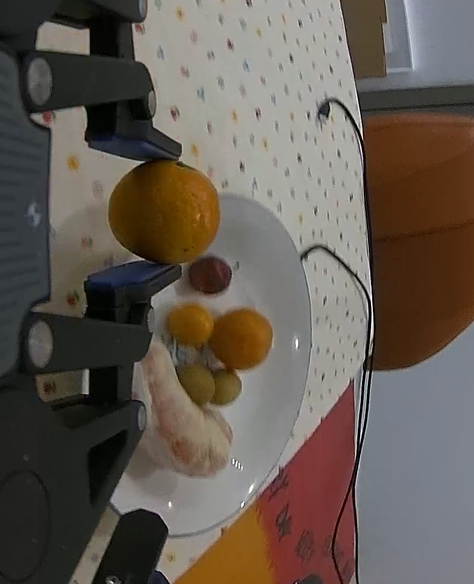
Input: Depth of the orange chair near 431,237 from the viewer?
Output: Approx. 67.2 cm.
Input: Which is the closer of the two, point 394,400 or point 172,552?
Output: Point 172,552.
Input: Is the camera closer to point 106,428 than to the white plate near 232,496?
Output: Yes.
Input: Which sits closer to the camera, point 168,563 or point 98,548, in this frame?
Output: Point 98,548.
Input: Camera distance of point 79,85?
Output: Approx. 6.9 cm.
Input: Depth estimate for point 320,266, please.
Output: Approx. 42.9 cm.
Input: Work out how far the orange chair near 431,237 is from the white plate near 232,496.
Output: Approx. 54.8 cm.
